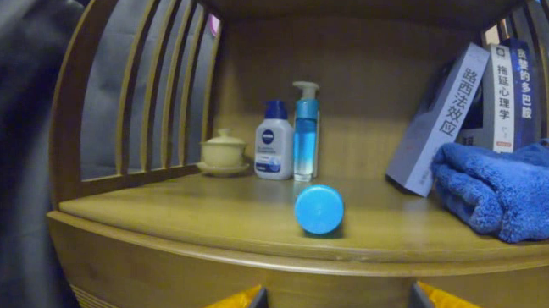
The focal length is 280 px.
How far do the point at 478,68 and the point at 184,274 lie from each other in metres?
0.41

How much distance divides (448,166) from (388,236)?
0.459ft

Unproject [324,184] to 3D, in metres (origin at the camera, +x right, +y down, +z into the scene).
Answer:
(0.073, 0.051, 0.405)

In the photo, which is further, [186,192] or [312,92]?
[312,92]

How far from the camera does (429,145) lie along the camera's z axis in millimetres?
303

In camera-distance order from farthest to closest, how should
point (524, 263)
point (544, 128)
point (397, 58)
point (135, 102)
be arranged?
point (397, 58) → point (135, 102) → point (544, 128) → point (524, 263)

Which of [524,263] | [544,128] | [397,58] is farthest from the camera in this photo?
[397,58]

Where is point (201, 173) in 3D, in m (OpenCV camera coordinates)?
(-0.134, 0.038, 0.490)

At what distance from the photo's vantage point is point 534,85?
24.6cm

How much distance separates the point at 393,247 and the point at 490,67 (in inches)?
13.05

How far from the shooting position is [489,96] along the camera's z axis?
0.29m

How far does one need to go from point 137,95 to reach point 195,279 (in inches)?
12.37

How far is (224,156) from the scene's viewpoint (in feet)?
1.46

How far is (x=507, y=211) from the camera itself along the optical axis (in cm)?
12.8

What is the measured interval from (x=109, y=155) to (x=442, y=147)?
636mm

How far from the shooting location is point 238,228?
0.606ft

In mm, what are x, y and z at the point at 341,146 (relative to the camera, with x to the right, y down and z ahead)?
(123, -16, 504)

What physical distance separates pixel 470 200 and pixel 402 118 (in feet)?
1.12

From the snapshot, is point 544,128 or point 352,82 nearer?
point 544,128

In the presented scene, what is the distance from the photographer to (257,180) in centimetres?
42.3

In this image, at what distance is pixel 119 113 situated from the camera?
30.9 cm

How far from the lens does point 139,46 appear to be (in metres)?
0.31

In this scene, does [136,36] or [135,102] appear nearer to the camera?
[136,36]
